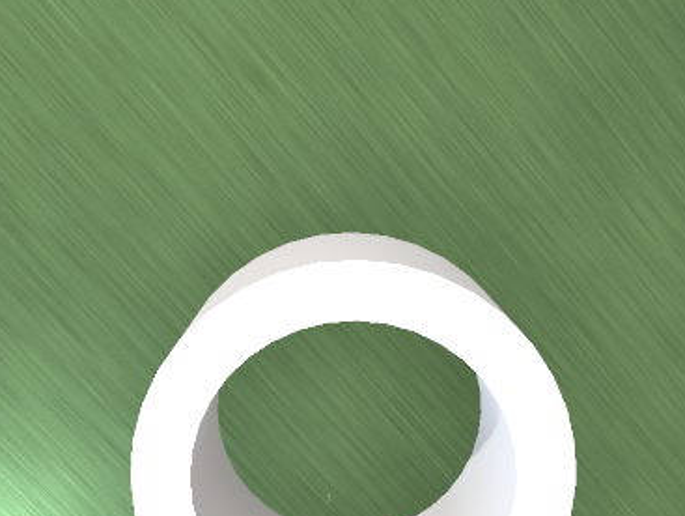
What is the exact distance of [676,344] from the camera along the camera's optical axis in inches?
9.49

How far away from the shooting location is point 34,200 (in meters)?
0.232

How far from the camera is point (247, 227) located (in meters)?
0.234

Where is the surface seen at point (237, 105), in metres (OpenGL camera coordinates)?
(-0.028, 0.041, -0.229)

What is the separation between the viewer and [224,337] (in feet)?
0.623

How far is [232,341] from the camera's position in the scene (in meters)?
0.190

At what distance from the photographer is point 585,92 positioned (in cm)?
23.0

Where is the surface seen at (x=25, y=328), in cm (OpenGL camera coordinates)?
(-9.0, -2.0, -23.8)

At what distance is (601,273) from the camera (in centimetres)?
23.8

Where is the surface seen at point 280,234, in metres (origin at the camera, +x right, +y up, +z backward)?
(-0.017, 0.006, -0.235)

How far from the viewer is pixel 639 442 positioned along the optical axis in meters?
0.246

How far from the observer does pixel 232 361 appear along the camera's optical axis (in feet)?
0.626
